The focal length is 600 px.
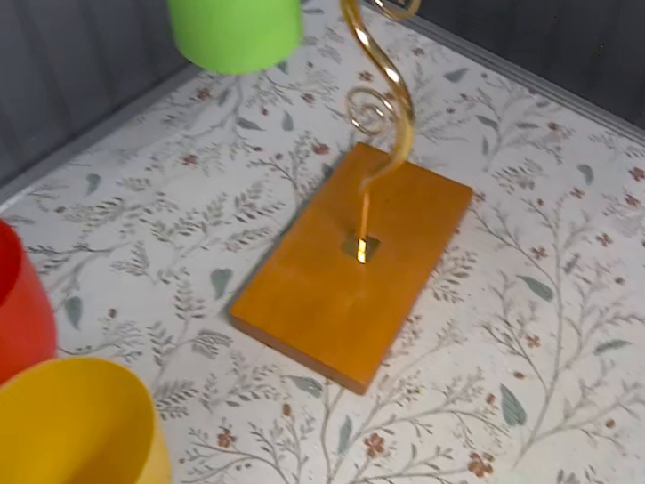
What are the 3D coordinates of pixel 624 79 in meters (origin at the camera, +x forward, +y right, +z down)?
(0.671, 0.333, -0.163)

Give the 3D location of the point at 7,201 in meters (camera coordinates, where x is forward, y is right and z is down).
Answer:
(0.568, -0.289, -0.032)

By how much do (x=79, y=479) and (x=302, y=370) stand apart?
186 mm

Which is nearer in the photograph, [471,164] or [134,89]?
[471,164]

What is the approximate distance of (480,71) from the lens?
679 mm

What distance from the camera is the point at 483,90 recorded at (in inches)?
25.97

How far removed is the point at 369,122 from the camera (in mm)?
628

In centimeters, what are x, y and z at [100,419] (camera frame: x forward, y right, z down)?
(29.5, -11.0, 8.4)

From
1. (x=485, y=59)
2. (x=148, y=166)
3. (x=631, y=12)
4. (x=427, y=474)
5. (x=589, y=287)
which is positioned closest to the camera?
(x=427, y=474)

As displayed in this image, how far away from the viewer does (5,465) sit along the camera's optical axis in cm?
27.0

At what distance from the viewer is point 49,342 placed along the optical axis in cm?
33.6

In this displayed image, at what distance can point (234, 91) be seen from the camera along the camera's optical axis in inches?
26.00

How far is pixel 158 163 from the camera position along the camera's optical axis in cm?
59.2

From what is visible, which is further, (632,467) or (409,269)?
(409,269)

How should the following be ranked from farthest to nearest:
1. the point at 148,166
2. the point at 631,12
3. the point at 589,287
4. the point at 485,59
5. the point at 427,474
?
1. the point at 485,59
2. the point at 631,12
3. the point at 148,166
4. the point at 589,287
5. the point at 427,474

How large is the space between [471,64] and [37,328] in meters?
0.533

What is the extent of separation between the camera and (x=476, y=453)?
41.0cm

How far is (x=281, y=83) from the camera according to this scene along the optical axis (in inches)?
26.34

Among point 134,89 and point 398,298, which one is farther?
point 134,89

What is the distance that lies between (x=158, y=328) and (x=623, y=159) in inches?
18.27

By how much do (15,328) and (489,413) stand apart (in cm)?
31.6

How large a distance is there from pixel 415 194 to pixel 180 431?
10.78 inches

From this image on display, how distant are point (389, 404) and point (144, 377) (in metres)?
0.186
